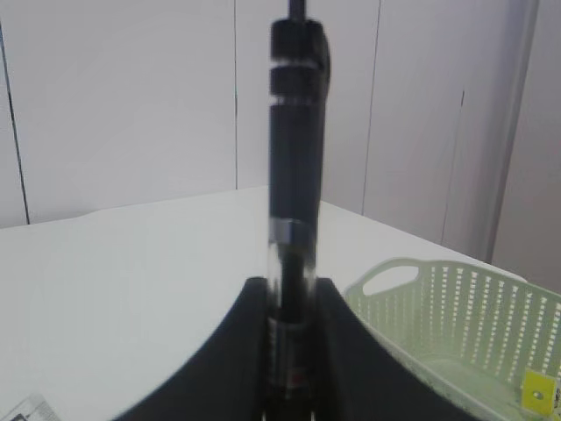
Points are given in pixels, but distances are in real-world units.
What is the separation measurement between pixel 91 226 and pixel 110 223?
0.098 feet

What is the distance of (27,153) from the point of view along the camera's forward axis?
706mm

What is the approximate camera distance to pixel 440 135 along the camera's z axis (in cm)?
127.9

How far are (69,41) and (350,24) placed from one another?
1.951 ft

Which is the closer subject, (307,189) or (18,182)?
(307,189)

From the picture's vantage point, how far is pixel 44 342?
40.9 cm

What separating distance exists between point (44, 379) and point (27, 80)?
503mm

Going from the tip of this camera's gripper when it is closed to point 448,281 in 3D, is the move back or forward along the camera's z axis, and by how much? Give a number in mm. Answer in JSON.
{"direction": "forward", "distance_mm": 266}

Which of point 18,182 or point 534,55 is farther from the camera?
point 534,55

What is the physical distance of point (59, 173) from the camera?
74.2cm

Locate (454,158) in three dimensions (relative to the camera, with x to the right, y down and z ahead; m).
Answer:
(0.539, -0.118, 1.349)

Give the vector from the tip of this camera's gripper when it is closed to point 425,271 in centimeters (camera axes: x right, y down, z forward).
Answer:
(12.5, 3.5, 26.2)

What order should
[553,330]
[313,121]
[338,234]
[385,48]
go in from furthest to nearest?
[385,48] → [338,234] → [553,330] → [313,121]

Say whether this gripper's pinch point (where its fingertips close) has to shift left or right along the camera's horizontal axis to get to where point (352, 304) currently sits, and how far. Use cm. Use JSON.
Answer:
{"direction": "right", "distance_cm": 5.2}

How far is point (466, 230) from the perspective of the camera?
4.928 ft

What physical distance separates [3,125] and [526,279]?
1625 millimetres

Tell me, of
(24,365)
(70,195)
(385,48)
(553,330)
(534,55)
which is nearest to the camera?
(553,330)

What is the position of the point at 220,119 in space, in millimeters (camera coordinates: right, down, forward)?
(-125, -156, 881)

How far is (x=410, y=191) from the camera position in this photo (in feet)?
4.174

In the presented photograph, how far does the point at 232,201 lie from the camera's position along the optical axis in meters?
0.858

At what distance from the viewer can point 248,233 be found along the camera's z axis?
0.691 meters

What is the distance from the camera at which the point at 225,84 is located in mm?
866

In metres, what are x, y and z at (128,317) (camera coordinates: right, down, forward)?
(-0.160, 0.127, 0.454)

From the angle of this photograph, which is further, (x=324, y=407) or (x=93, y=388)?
(x=93, y=388)

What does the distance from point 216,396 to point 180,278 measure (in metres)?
0.491

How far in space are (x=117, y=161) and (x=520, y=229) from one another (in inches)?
53.52

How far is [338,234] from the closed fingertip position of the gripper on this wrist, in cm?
58.5
